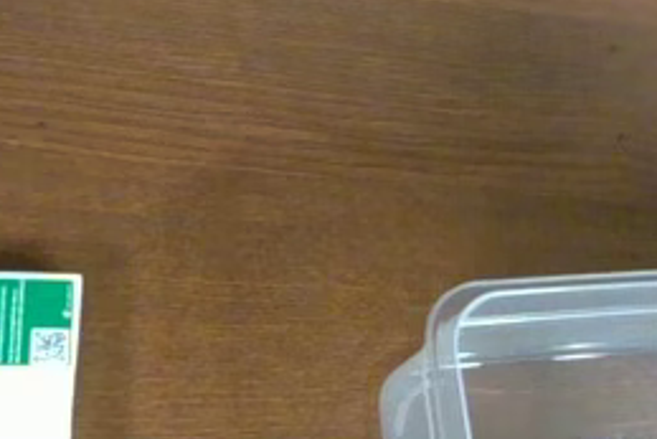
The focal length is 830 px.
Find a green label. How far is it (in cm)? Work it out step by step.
Location: (24, 305)
Endpoints: (24, 280), (24, 364)
Size in the image = 364 - 280 = 84 px
Physical size ≈ 3.1 cm
Distance = focal length · physical size / size in the image = 830 · 3.1 / 84 = 30.6 cm
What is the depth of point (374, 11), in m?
0.418
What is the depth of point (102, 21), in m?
0.385
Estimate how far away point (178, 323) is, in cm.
34.3
